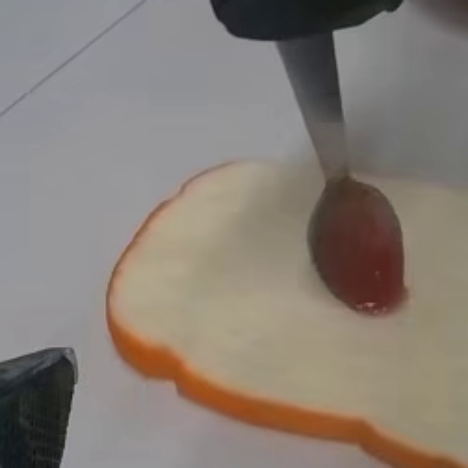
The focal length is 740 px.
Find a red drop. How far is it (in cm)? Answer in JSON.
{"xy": [355, 236], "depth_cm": 22.5}
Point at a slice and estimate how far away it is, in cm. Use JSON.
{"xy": [220, 309], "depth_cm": 24.4}
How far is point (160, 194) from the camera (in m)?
0.295
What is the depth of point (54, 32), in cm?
40.2
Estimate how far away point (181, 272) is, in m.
0.258
